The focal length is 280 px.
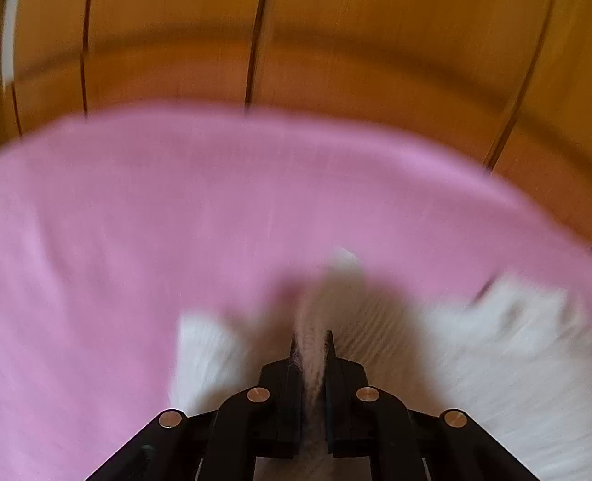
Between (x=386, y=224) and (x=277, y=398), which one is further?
(x=386, y=224)

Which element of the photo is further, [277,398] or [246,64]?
[246,64]

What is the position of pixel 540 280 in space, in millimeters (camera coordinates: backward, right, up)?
(-218, 260, -35)

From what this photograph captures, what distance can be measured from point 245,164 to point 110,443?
256 mm

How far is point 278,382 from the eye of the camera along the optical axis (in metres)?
0.082

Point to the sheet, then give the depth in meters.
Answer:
(129, 239), 0.176 meters

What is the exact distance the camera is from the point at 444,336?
13.9cm

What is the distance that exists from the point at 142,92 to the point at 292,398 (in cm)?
55.1

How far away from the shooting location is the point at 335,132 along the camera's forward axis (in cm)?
36.2

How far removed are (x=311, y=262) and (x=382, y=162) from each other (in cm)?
20.7

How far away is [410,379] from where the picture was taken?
12.0 centimetres

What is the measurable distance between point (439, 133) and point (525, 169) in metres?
0.177

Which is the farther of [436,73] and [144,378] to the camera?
[436,73]

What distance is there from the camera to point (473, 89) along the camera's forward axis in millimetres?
317

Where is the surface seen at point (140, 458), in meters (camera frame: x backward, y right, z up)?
(-0.045, -0.039, -0.050)

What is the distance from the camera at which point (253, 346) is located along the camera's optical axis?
123mm

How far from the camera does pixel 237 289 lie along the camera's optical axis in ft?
0.527

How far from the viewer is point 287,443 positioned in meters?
0.059
